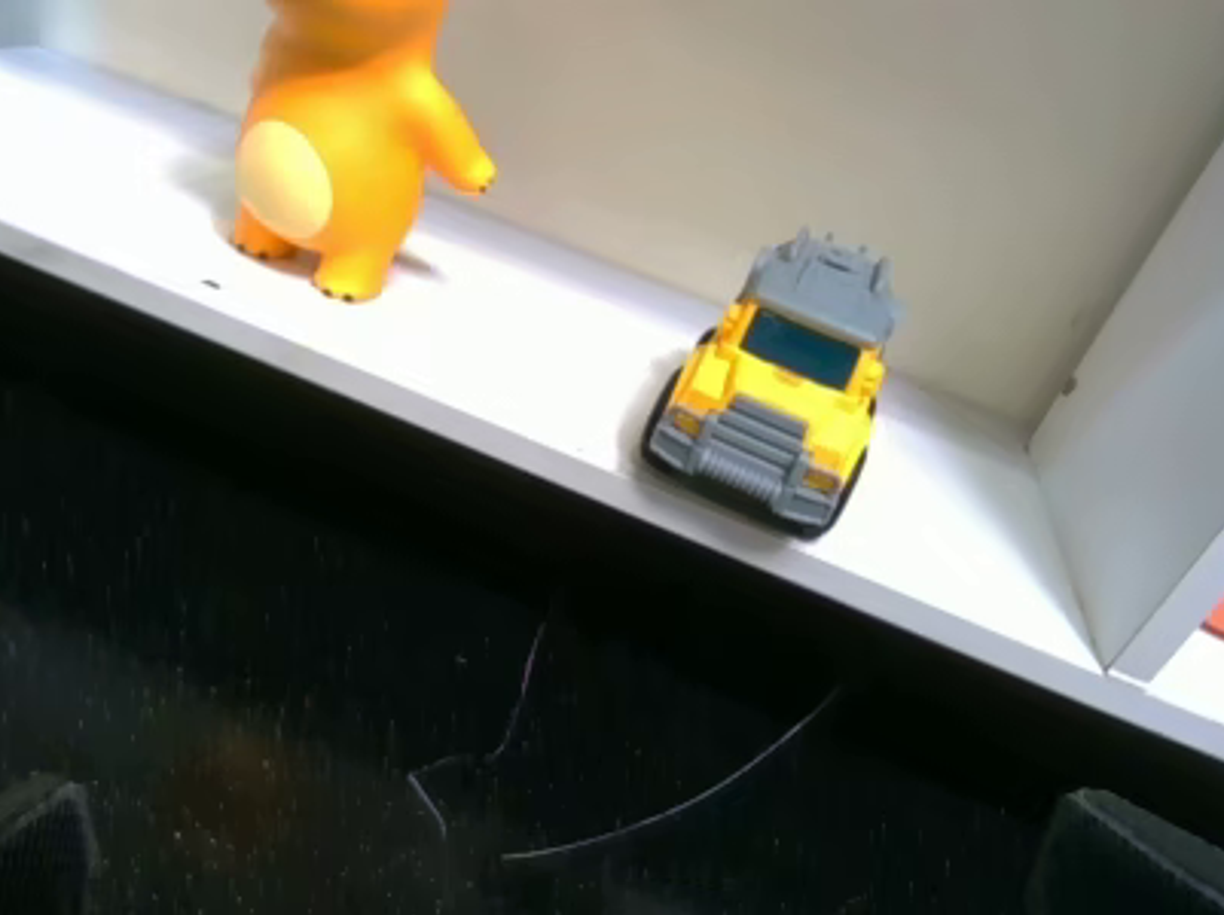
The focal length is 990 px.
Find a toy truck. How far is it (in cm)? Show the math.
Position in the image: (761, 422)
Edge pixels: (709, 332), (873, 413)
Size in pixels = sqrt((873 - 709)^2 + (413 - 332)^2) = 183 px
Physical size ≈ 5.3 cm
Depth = focal length * physical size / size in pixels = 990 * 5.3 / 183 = 28.7 cm
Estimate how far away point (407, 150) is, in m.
0.329
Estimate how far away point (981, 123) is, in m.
0.397
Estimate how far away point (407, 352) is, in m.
0.332
